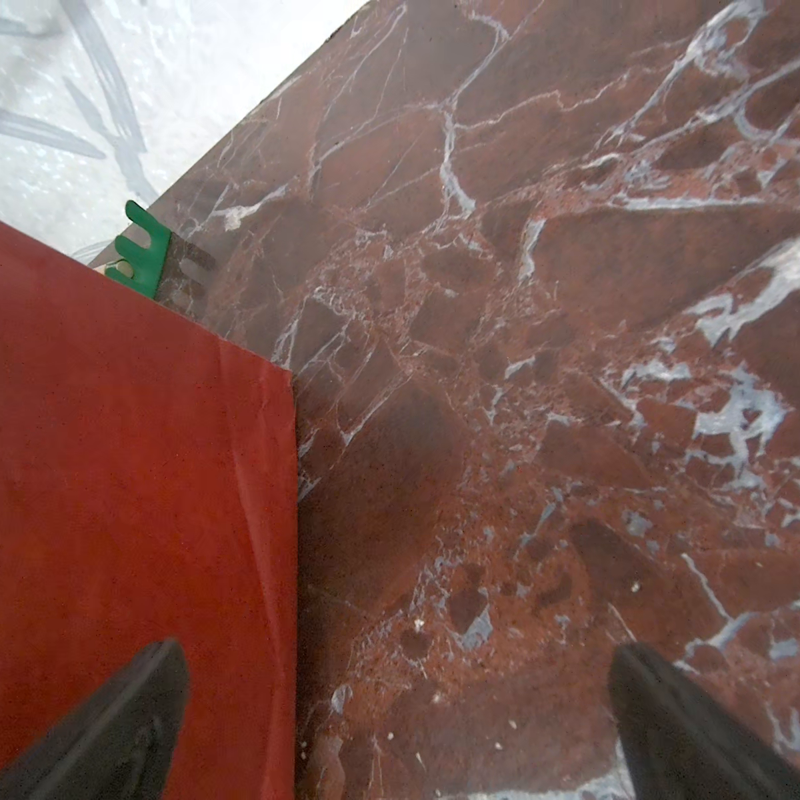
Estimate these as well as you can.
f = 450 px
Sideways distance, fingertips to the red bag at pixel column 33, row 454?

Left: 4.2 in.

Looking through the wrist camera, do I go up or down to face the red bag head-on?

Up.

